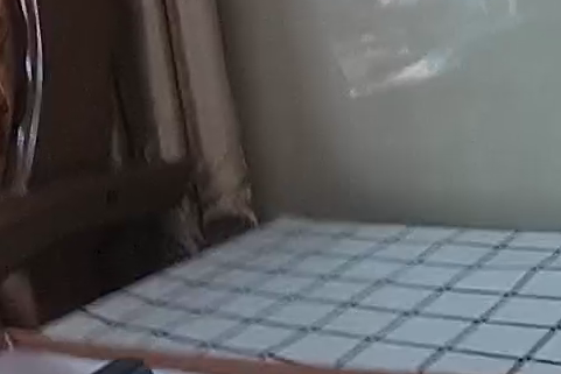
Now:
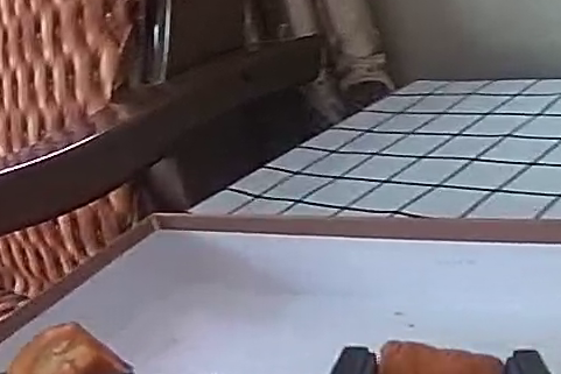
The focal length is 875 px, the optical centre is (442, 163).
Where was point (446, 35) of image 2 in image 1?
[314, 175]
